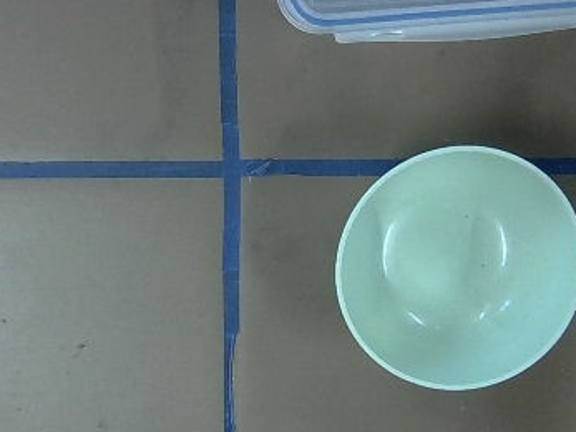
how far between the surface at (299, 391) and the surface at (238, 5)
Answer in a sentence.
The 3D distance between the surface at (299, 391) and the surface at (238, 5) comes to 9.4 inches.
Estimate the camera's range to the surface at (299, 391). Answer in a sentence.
From the lens, the surface at (299, 391) is about 19.2 inches away.
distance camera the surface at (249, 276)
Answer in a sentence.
The distance between the camera and the surface at (249, 276) comes out to 18.7 inches.
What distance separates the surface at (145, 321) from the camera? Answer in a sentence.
The surface at (145, 321) sits 18.8 inches from the camera.
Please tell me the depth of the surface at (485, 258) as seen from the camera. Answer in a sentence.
Seen from the camera, the surface at (485, 258) lies at a depth of 18.6 inches.
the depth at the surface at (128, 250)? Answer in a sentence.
The estimated depth of the surface at (128, 250) from the camera is 18.5 inches.
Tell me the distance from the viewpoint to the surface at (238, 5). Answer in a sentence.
In this image, the depth of the surface at (238, 5) is roughly 17.8 inches.
